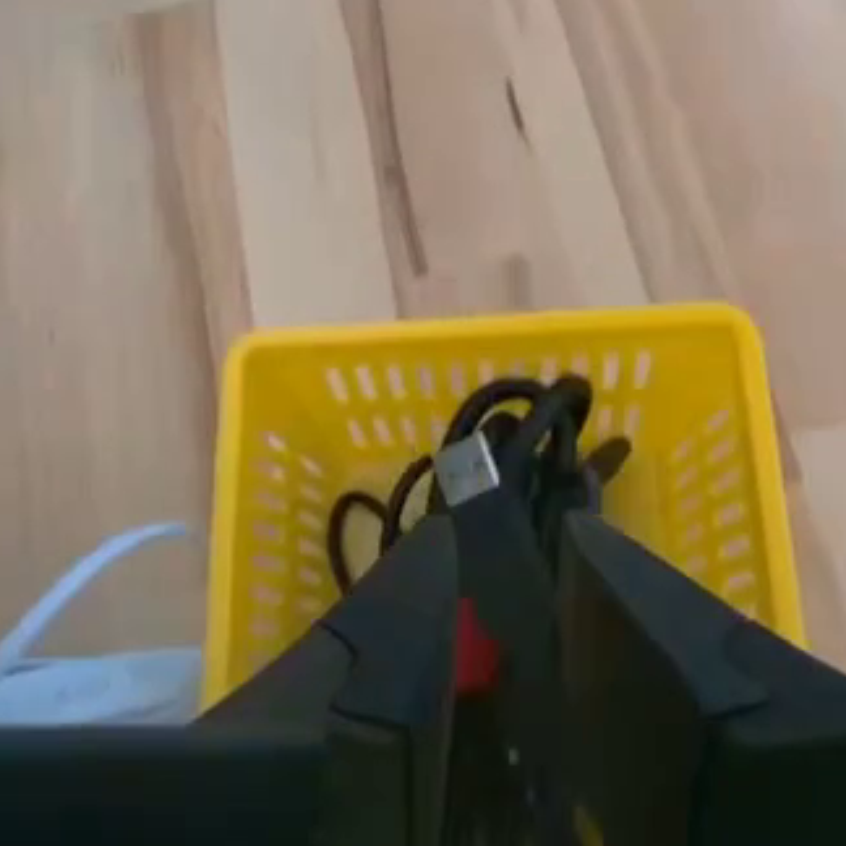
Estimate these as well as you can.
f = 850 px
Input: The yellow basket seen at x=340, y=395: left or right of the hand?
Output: Left
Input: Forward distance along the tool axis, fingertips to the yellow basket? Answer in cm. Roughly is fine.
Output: 10 cm
